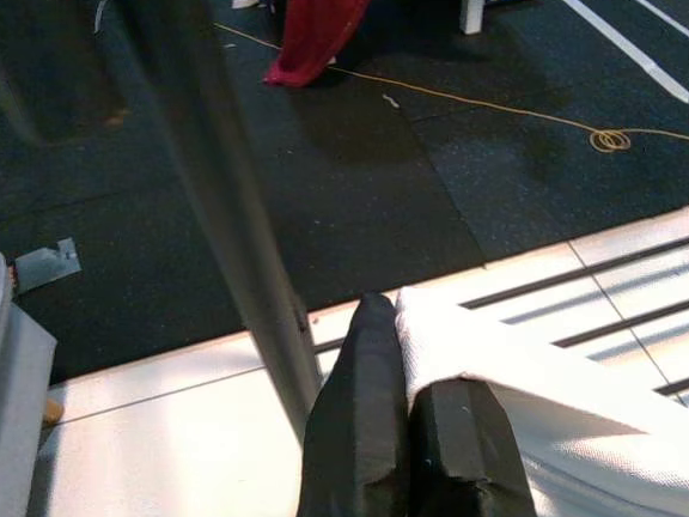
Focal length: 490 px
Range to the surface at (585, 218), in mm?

968 mm

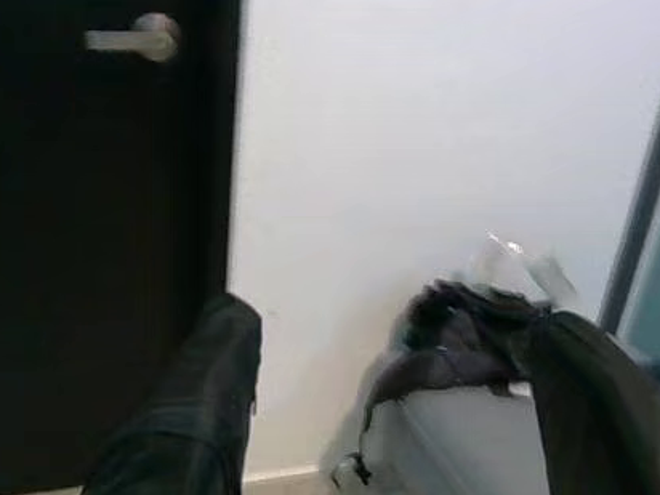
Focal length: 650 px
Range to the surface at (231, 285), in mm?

994 mm

